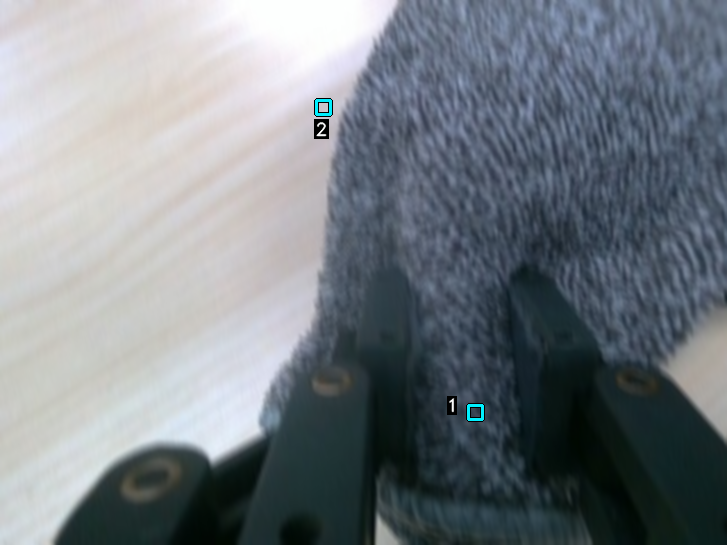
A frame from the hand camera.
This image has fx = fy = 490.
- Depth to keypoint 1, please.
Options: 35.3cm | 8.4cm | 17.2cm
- 8.4cm
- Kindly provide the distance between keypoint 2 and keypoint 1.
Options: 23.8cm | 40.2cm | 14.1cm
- 14.1cm
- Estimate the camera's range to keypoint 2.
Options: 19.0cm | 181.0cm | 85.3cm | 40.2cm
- 19.0cm
